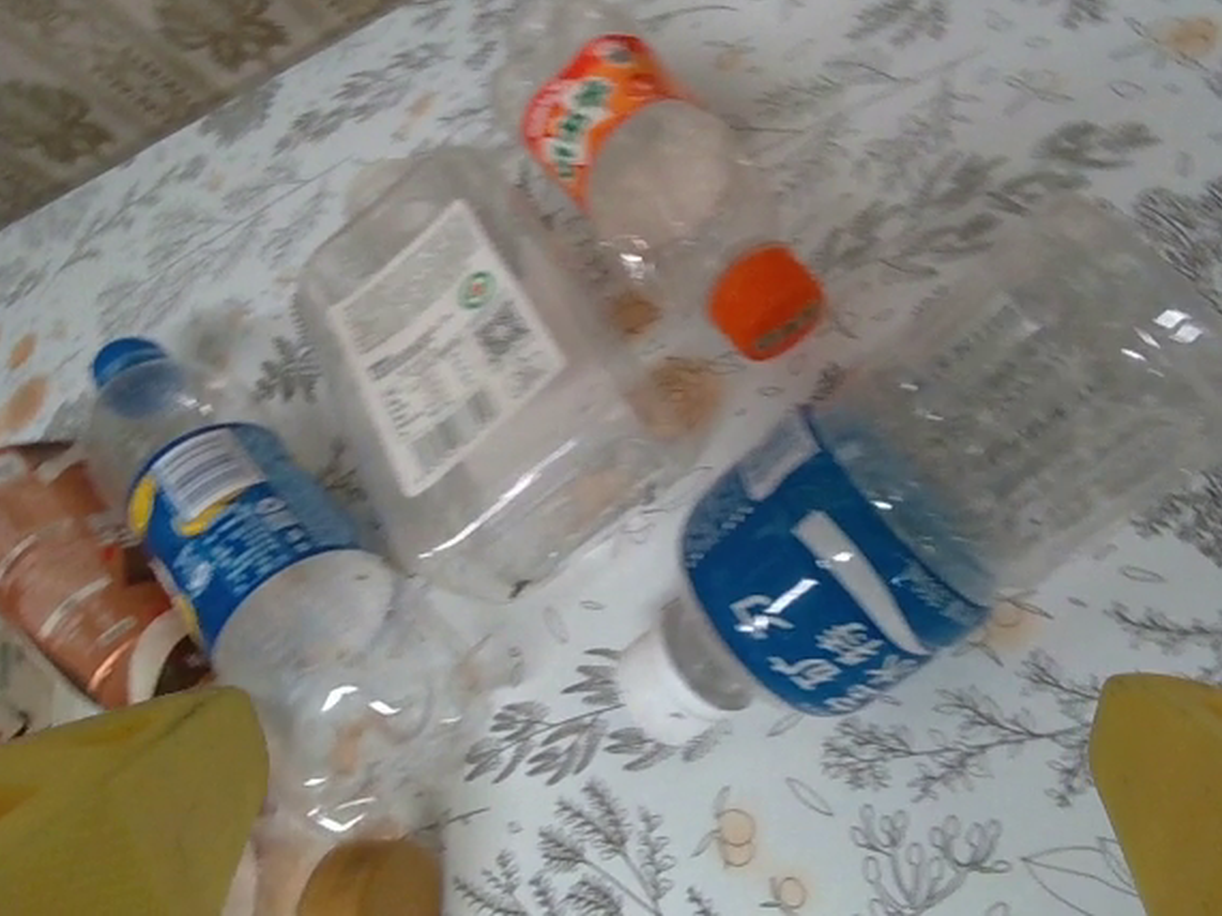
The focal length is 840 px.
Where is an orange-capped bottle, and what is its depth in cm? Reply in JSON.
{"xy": [673, 197], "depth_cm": 23.7}
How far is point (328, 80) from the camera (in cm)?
42.4
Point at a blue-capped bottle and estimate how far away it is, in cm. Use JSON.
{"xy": [358, 681], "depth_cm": 22.2}
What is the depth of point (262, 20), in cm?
45.8
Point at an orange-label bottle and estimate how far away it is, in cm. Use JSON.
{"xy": [615, 75], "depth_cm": 25.7}
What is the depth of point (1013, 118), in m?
0.262
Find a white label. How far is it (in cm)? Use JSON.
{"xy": [450, 349], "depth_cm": 25.3}
